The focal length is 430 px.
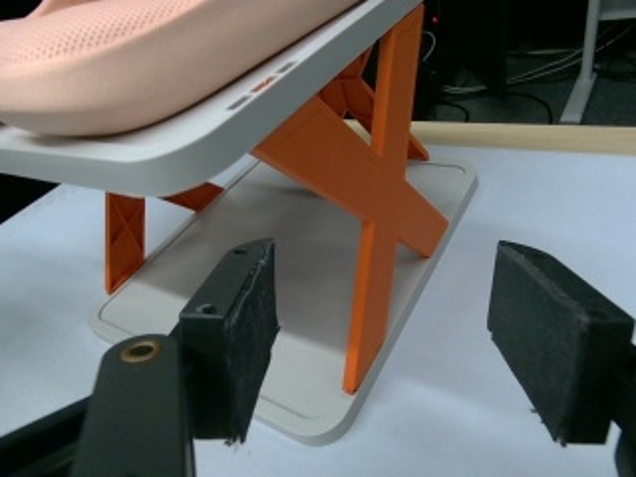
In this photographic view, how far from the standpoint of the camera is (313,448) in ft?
0.748

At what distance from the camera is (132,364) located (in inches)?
2.53

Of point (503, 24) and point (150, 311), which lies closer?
point (150, 311)

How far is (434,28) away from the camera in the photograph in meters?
1.849

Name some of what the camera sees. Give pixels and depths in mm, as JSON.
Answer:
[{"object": "tilted-looking shelf", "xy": [167, 150], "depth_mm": 122}, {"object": "brace", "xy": [368, 187], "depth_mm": 203}]

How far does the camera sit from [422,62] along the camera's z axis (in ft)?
5.994

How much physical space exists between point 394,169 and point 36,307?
357 millimetres

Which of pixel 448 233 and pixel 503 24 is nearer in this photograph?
pixel 448 233

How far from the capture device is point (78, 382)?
0.315 metres

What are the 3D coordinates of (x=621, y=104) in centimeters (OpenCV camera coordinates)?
(113.5, -50.3, 154.4)

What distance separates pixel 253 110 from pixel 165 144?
0.028m

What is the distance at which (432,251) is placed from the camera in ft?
0.956

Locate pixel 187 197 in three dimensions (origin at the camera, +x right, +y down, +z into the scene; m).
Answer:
(-0.119, -0.038, 0.405)

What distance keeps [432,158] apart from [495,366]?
20.6 centimetres

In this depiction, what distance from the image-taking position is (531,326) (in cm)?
8.1

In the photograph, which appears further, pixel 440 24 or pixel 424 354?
pixel 440 24

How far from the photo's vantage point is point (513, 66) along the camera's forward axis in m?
2.014

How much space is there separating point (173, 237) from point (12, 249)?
0.230m
